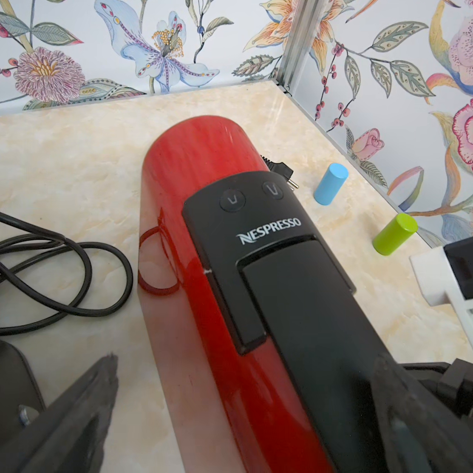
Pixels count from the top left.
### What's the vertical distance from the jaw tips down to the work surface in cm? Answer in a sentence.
The tool tip's height over the work surface is 20.1 centimeters.

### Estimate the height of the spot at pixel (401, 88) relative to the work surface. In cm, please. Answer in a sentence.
The spot at pixel (401, 88) is 10.9 centimeters above the work surface.

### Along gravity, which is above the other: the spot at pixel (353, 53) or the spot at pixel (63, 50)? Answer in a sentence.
The one that's higher is the spot at pixel (353, 53).

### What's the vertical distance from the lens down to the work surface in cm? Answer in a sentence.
The camera is 30.5 centimeters above the work surface.

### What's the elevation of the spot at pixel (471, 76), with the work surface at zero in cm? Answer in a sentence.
Measured up from the work surface, the spot at pixel (471, 76) is at 17.5 centimeters.

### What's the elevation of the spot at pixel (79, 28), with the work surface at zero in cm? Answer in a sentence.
Measured up from the work surface, the spot at pixel (79, 28) is at 8.9 centimeters.

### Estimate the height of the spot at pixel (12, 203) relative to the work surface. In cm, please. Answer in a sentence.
Relative to the work surface, the height of the spot at pixel (12, 203) is 0.0 centimeters.

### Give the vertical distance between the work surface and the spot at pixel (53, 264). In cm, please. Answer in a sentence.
Measured up from the work surface, the spot at pixel (53, 264) is at 0.0 centimeters.

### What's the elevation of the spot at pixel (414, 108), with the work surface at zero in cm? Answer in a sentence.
Relative to the work surface, the height of the spot at pixel (414, 108) is 10.0 centimeters.

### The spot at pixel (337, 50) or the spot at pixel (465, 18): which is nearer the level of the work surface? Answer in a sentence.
Of the spot at pixel (337, 50) and the spot at pixel (465, 18), the spot at pixel (337, 50) is lower.

